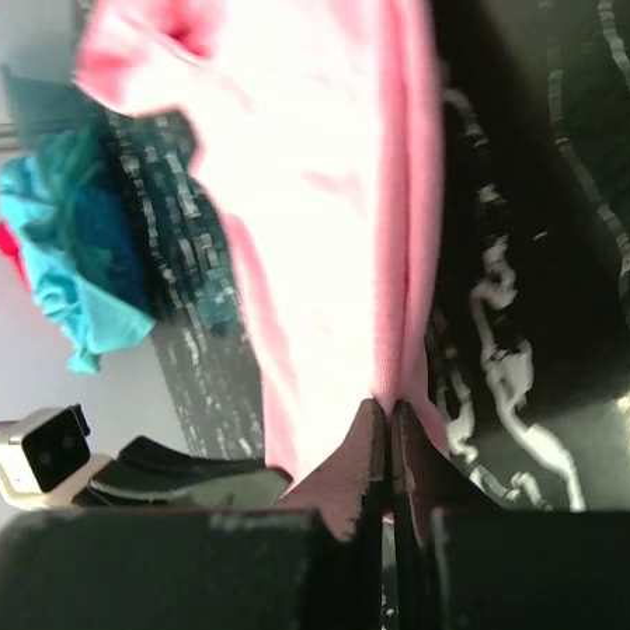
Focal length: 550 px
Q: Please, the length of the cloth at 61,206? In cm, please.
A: Approx. 25 cm
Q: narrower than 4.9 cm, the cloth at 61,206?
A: No
